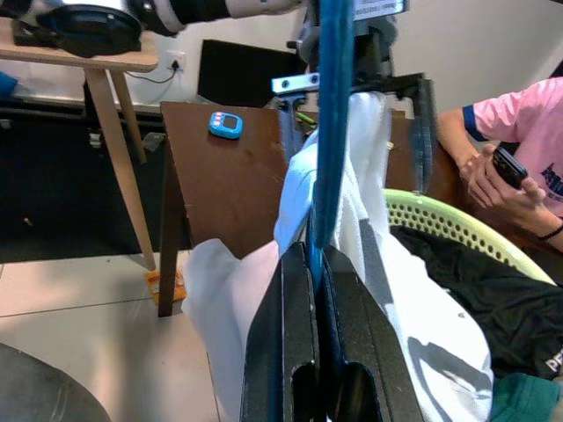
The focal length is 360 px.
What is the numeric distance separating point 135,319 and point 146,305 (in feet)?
0.17

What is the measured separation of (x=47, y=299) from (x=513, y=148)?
127.5 cm

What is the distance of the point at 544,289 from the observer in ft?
1.31

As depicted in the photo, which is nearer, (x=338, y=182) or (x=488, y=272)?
(x=338, y=182)

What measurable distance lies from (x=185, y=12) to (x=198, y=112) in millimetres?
426

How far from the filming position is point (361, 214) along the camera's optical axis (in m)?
0.13

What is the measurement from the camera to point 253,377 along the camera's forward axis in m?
0.06

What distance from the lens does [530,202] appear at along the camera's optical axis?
574 millimetres

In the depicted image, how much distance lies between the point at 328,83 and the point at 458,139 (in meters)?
0.88

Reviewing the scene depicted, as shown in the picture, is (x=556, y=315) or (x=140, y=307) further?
(x=140, y=307)

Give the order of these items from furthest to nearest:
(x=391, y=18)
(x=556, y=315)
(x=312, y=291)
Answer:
(x=556, y=315) > (x=391, y=18) > (x=312, y=291)

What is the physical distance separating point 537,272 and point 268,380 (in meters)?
0.50

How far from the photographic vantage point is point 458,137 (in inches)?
33.06

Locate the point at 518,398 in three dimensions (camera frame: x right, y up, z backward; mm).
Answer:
(203, -166, -302)

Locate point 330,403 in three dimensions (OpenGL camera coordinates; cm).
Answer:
(1.0, -3.9, -6.9)

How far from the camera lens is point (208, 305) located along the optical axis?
40.6 centimetres

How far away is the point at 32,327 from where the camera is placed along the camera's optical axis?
917mm

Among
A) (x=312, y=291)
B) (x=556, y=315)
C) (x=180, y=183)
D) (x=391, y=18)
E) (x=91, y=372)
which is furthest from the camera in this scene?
(x=91, y=372)

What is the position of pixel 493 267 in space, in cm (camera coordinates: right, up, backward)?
(26.6, -7.9, -44.1)

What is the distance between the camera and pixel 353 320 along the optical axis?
6.9 cm

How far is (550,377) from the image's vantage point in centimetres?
33.0

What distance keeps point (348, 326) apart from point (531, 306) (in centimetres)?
42.7
